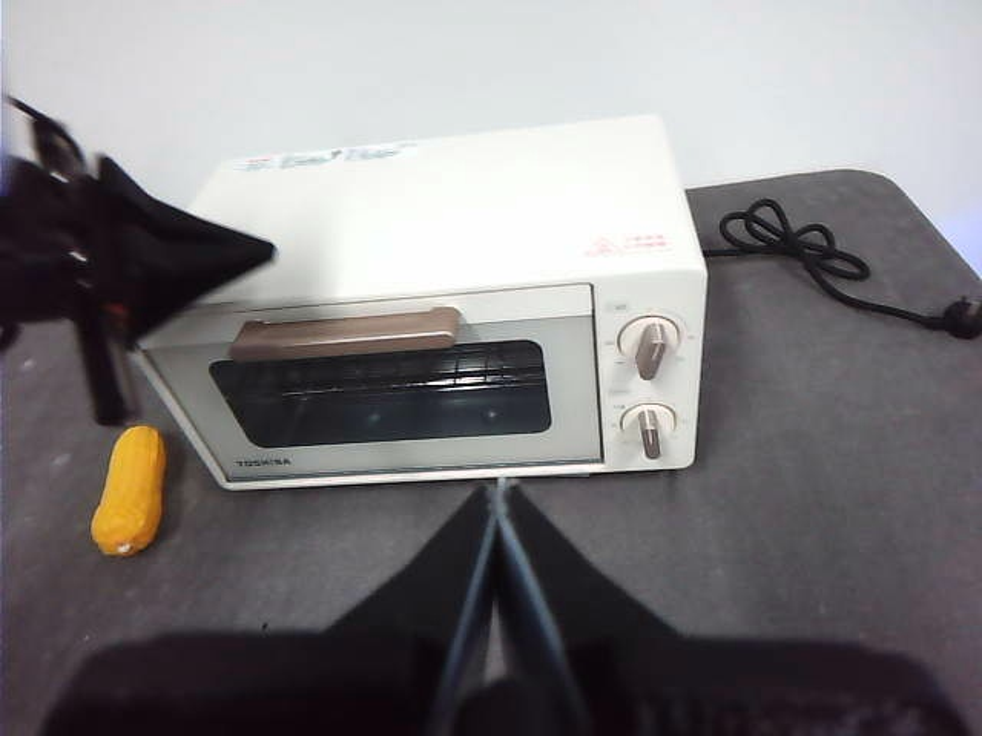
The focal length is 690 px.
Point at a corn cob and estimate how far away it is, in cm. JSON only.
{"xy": [129, 488], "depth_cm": 53.5}
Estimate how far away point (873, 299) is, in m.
0.646
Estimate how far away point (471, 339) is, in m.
0.425
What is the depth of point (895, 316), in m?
0.627
